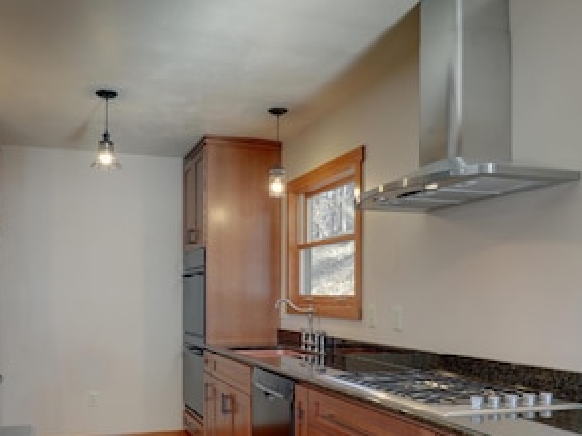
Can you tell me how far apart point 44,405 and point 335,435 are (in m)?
3.11

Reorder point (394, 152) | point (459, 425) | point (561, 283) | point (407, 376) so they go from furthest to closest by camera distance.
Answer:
point (394, 152), point (407, 376), point (561, 283), point (459, 425)

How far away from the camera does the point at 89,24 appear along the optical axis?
264 cm

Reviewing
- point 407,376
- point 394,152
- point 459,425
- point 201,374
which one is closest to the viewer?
point 459,425

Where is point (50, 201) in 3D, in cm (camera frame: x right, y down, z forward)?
(-197, -12, 467)

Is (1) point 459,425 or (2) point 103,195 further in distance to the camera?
(2) point 103,195

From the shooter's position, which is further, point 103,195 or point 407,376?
point 103,195

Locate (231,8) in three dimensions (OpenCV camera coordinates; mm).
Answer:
(-259, -848, 2533)

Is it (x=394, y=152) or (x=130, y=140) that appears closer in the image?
(x=394, y=152)

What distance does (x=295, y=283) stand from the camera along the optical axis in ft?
14.3

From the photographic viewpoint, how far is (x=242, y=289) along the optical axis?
4382mm

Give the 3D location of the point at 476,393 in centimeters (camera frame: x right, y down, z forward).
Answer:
(65, 63, 204)

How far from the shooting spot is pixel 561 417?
5.66 feet

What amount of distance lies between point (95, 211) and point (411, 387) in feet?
11.2

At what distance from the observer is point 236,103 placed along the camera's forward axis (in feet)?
12.3

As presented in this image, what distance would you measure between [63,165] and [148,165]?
27.3 inches

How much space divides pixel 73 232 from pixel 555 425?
402 cm

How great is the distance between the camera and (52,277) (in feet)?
15.0

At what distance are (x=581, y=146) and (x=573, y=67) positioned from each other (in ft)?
0.93

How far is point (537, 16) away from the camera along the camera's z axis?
2.37m

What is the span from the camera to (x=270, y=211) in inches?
180

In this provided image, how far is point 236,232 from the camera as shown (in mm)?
4437

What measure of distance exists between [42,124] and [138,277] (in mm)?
1460
